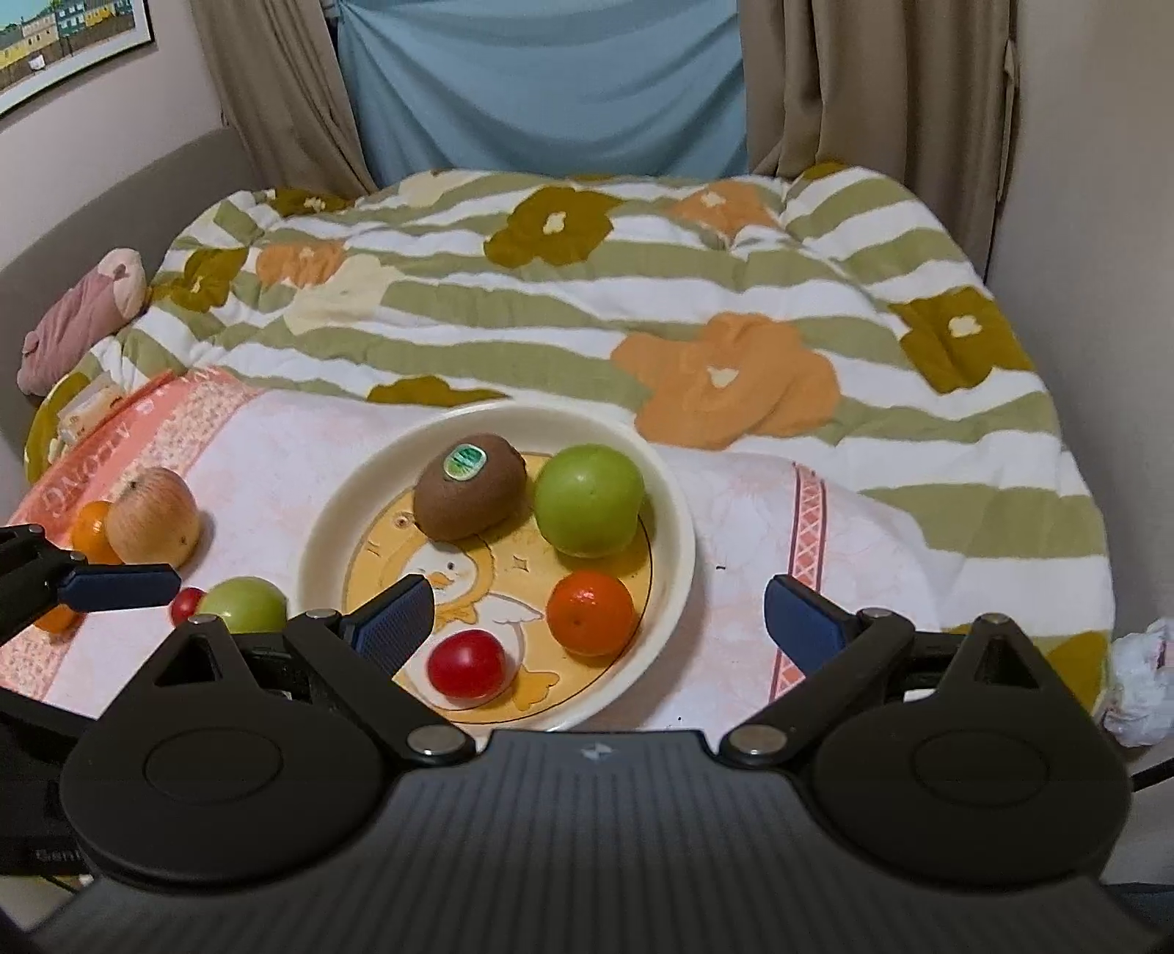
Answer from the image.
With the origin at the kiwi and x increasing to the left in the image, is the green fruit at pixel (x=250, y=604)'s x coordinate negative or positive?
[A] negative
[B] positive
B

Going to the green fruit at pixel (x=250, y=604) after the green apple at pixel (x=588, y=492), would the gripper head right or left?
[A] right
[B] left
B

